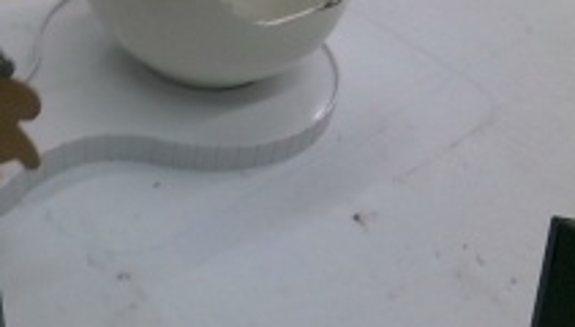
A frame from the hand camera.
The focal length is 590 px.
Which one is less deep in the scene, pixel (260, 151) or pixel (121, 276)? pixel (121, 276)
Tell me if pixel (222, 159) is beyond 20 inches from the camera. no
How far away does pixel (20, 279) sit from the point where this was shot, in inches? 8.2
